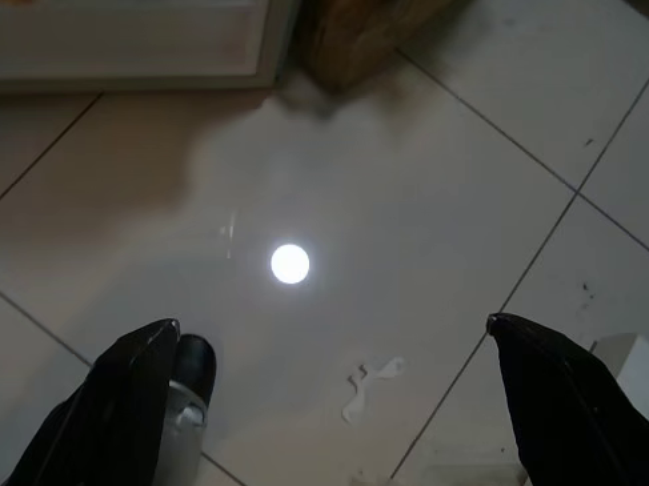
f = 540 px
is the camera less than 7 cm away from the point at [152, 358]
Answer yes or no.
No
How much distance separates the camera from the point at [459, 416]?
About 65.5 cm
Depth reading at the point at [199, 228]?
About 62.8 cm
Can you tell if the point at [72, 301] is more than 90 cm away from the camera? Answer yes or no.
No
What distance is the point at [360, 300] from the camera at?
About 66.1 cm
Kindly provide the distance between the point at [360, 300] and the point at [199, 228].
About 21.3 cm
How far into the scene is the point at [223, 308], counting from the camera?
About 62.4 cm
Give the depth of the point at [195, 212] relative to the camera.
About 62.9 cm
